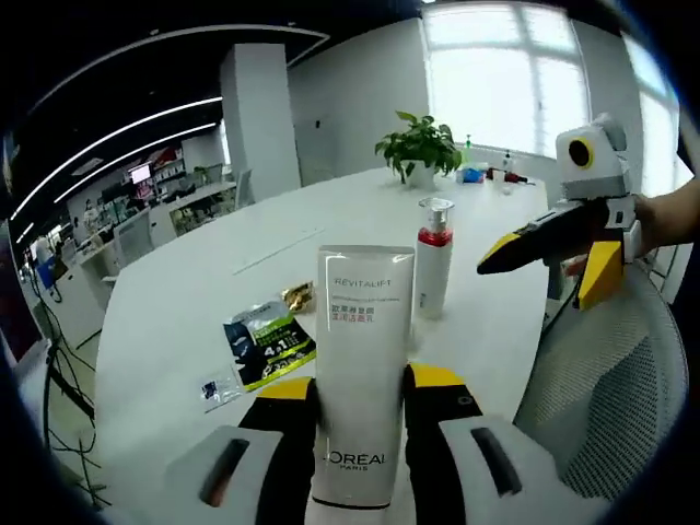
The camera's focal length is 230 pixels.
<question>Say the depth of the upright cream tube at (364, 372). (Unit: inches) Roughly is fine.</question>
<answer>4in</answer>
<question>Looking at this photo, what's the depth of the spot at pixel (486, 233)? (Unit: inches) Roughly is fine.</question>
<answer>22in</answer>
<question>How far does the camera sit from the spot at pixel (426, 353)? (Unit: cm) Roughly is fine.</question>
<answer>27cm</answer>
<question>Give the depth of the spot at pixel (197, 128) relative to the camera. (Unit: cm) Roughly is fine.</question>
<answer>417cm</answer>
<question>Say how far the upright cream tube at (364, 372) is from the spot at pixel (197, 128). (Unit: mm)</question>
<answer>6694mm</answer>
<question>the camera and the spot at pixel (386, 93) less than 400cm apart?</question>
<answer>yes</answer>
